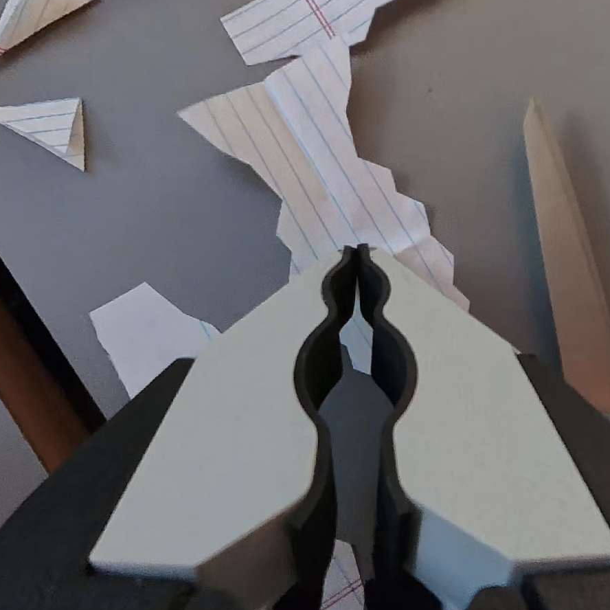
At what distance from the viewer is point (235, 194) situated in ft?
0.538

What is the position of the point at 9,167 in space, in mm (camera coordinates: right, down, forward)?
(-86, -41, 176)

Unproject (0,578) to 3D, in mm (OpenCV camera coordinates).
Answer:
(-34, 31, 67)

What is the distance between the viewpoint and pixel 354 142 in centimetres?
16.1

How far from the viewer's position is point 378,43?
0.164m

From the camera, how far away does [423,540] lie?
0.226ft

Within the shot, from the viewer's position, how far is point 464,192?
15.4 centimetres

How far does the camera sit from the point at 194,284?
0.530ft

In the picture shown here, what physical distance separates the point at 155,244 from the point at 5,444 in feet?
0.222

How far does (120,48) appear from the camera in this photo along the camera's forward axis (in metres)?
0.177

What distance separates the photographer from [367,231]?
0.153 m

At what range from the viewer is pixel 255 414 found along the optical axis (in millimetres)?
86

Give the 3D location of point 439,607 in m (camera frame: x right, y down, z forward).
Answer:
(0.035, 0.076, 0.137)
